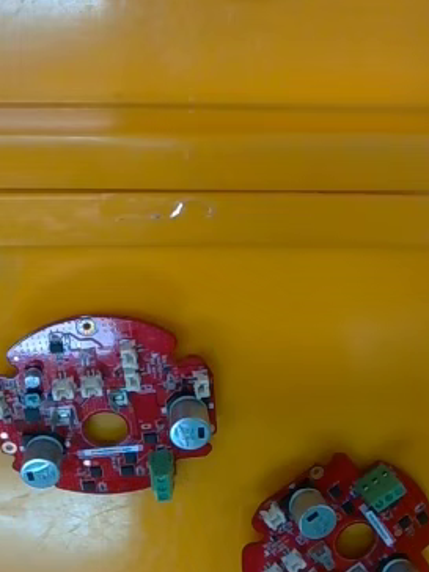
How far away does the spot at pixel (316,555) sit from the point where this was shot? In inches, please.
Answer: 10.8 in
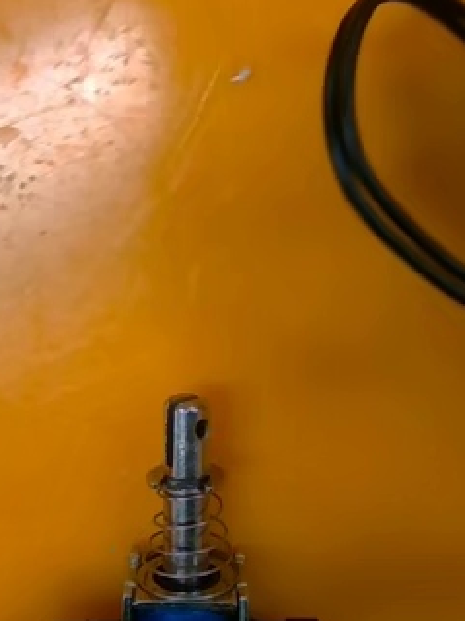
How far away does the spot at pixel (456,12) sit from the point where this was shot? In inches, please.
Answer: 3.4 in
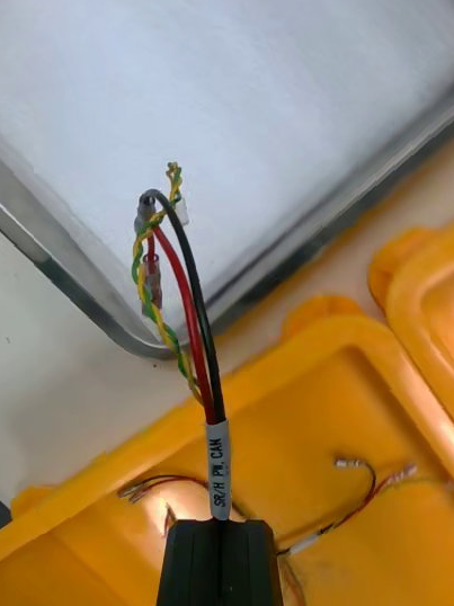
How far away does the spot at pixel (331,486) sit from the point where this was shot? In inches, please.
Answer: 11.7 in
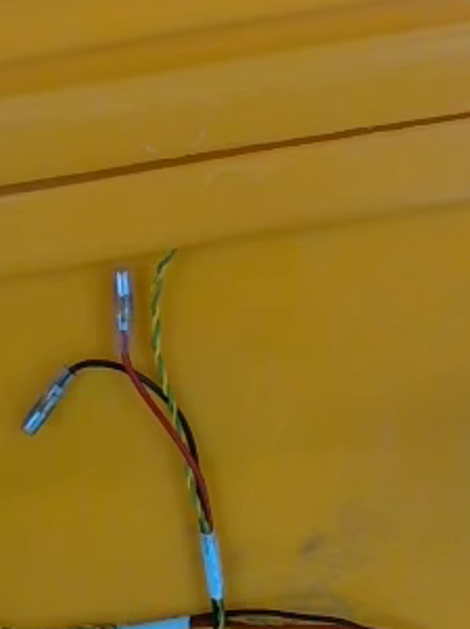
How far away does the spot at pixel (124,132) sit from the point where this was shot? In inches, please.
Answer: 5.7 in
